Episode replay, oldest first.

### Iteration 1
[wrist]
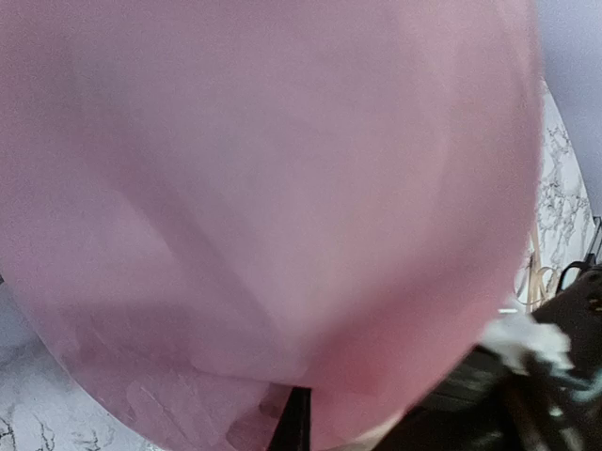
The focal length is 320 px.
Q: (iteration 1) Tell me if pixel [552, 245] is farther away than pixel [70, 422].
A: yes

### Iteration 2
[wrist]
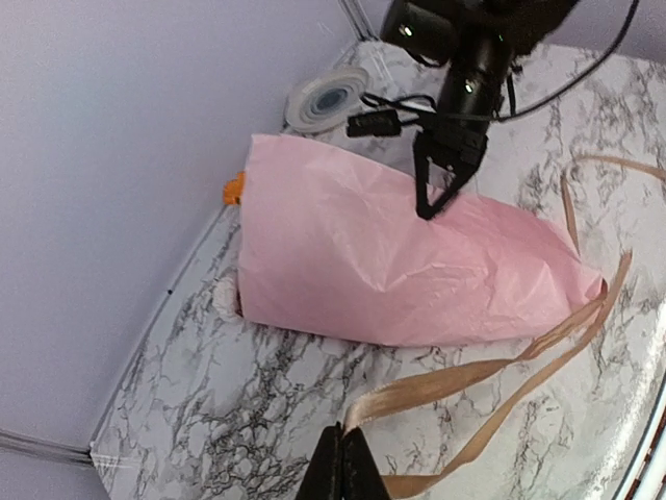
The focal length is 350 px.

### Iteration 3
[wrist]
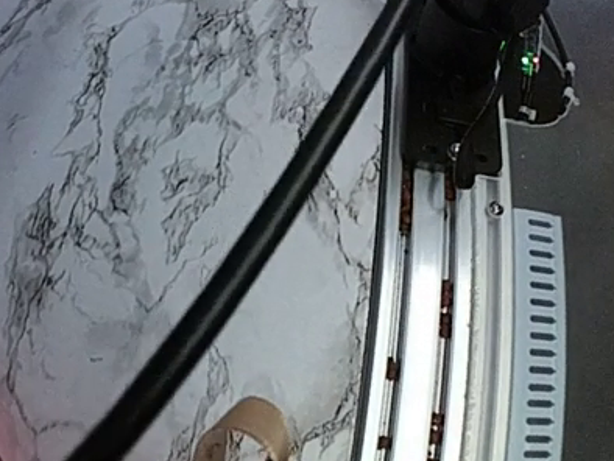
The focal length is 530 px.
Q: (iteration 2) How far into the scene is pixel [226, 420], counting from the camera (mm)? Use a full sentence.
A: From the look of it, pixel [226, 420] is 423 millimeters from the camera.

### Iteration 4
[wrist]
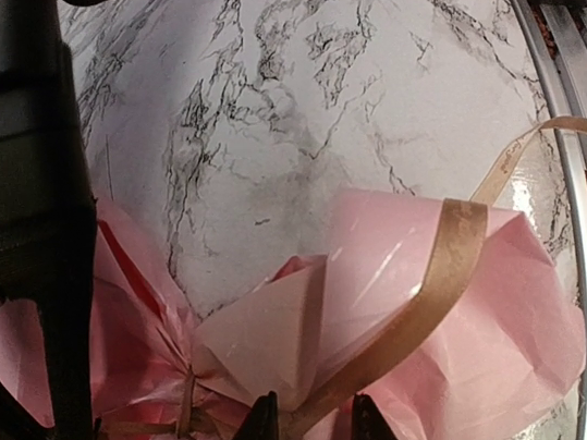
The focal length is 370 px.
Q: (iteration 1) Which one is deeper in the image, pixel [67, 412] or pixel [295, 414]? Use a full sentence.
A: Of pixel [295, 414] and pixel [67, 412], the camera is farther from pixel [67, 412].
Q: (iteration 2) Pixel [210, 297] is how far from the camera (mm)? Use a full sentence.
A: The camera sees pixel [210, 297] at a depth of 547 millimeters.
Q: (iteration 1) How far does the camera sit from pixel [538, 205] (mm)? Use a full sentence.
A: The range from the camera to pixel [538, 205] is 300 millimeters.
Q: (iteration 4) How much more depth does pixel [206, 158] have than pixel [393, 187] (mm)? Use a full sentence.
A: How much farther pixel [206, 158] is than pixel [393, 187] from the camera: 42 millimeters.
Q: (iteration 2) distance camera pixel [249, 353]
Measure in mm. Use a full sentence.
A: Relative to the camera, pixel [249, 353] sits at a depth of 457 millimeters.
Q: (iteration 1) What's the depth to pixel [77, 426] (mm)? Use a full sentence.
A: The estimated depth of pixel [77, 426] from the camera is 117 millimeters.
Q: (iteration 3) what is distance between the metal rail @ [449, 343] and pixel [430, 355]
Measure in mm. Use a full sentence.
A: The straight-line distance between the metal rail @ [449, 343] and pixel [430, 355] is 14 millimeters.
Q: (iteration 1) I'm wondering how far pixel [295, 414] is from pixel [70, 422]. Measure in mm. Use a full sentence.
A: A straight line from pixel [70, 422] to pixel [295, 414] would be 141 millimeters long.
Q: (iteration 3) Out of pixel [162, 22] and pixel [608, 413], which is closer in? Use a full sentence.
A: Of pixel [162, 22] and pixel [608, 413], the lower depth value goes to pixel [608, 413].
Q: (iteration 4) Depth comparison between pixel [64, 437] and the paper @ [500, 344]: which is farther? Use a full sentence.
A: Of pixel [64, 437] and the paper @ [500, 344], the one with the larger depth is the paper @ [500, 344].
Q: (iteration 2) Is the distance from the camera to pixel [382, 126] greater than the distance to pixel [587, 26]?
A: no
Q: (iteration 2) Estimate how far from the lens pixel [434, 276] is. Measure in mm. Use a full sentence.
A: Relative to the camera, pixel [434, 276] sits at a depth of 330 millimeters.
